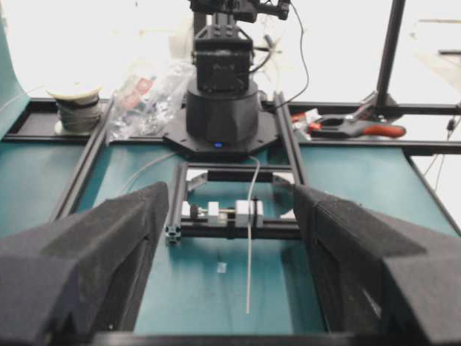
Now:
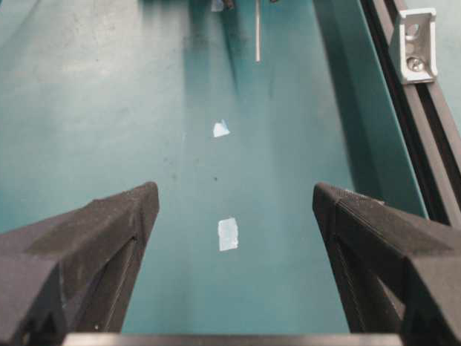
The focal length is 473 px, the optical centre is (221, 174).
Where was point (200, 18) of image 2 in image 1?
[209, 276]
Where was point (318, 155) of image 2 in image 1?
out of view
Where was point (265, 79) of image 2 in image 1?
[250, 325]
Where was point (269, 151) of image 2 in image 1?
out of view
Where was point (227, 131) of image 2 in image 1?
out of view
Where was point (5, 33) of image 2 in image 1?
hidden
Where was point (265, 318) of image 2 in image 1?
out of view
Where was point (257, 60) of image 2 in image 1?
[246, 310]
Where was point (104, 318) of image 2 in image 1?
on the gripper
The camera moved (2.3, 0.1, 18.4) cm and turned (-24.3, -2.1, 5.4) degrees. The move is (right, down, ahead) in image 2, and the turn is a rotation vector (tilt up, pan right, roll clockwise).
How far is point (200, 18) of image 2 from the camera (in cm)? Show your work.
In image 1: (209, 276)
Lens distortion: small
Corrected for the turn = (209, 276) rotated by (24.3, 2.1, -5.4) degrees = (227, 72)
Shift in y = 72 − 18 = 54 px
Pixels from centre = 72 − 174 = -102 px
Depth = (focal length × move down − pixels from centre × move ahead) / shift = (473 × 0.1 − (-102) × 18.4) / 54 = (47.3 − (-1876.8)) / 54 = 1924.1 / 54 = 35.6 cm
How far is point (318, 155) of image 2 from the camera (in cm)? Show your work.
In image 1: out of view, so can't triangulate
Depth ≈ 27.3 cm
